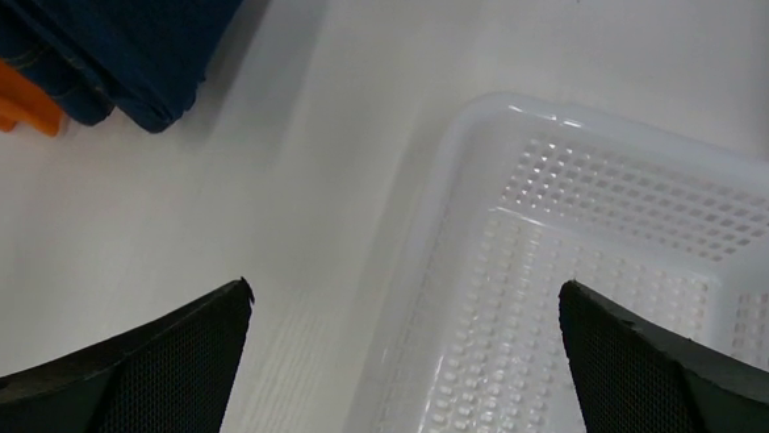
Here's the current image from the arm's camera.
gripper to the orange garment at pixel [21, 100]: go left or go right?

Left

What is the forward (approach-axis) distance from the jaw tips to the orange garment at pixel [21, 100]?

Approximately 198 millimetres

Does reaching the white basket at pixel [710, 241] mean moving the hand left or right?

Right

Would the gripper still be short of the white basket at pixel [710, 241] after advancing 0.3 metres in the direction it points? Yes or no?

No

